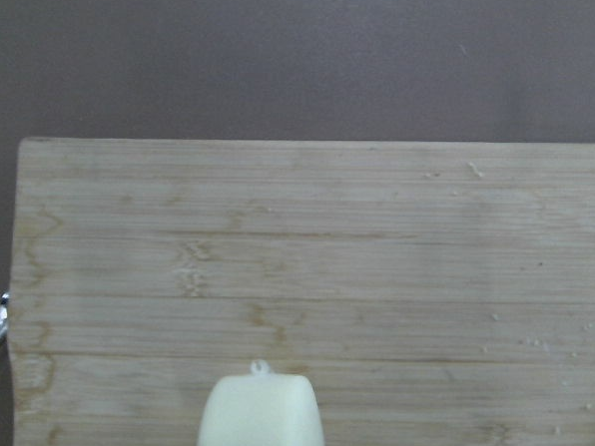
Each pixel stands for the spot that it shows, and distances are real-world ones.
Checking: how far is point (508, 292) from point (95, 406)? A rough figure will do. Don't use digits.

Seventeen centimetres.

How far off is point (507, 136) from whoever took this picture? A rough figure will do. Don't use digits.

Twenty centimetres.

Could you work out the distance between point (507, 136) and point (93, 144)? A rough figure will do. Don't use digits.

Eighteen centimetres.

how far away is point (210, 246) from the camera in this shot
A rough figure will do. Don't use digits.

Eighteen centimetres.

